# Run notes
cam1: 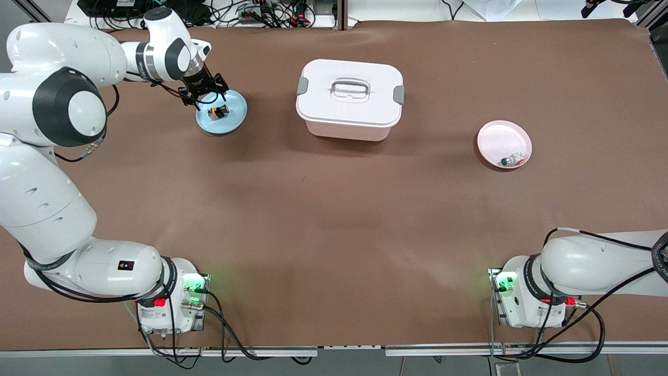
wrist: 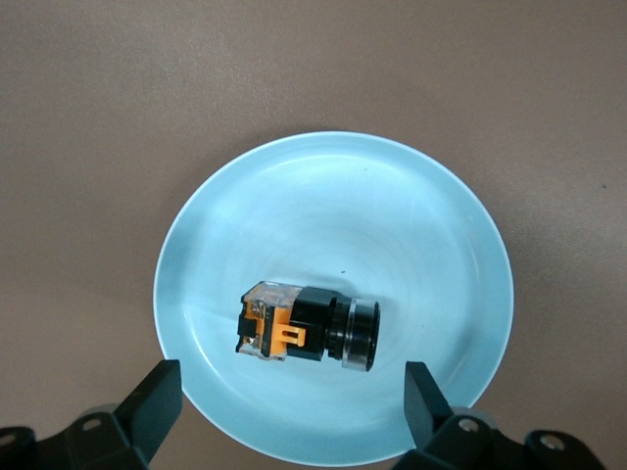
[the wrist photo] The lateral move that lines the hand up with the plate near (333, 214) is 19 millimeters right.
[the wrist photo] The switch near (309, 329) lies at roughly 179 millimeters from the camera.
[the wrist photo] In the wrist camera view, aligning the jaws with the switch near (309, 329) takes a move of 7 millimeters right and 18 millimeters up.
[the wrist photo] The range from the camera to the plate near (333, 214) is 202 millimeters.
